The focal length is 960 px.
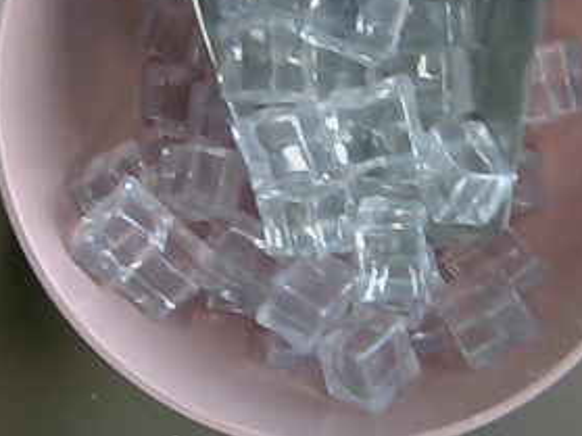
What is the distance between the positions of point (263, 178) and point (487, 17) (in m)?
0.08

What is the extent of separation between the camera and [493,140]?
0.946 ft

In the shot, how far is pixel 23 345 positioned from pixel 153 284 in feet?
0.28

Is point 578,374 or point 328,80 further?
point 578,374

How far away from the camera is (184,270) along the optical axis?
0.30m

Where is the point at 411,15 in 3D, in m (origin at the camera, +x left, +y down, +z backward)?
(-0.035, -0.059, -0.280)

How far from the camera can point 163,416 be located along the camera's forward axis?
1.214ft

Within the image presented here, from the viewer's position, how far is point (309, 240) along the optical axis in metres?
0.29

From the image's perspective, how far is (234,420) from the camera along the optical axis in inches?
10.93

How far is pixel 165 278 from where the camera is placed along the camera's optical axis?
0.996 ft

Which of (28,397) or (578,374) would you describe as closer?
(28,397)

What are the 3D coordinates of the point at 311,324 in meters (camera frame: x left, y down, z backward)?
(-0.006, 0.032, -0.295)

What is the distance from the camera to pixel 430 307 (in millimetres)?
306

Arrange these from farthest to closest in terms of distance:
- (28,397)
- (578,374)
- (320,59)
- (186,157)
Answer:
(578,374) → (28,397) → (186,157) → (320,59)

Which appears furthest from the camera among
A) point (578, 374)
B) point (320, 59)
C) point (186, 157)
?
point (578, 374)

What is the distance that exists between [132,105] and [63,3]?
0.06 m

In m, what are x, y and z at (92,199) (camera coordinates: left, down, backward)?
(0.064, -0.006, -0.307)

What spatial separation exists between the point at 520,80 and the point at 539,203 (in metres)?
0.07

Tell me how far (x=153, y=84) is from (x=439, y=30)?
0.357ft

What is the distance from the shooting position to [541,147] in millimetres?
341

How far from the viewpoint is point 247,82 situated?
279 millimetres

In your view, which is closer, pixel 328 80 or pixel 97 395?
pixel 328 80

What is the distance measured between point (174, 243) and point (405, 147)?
0.257 feet
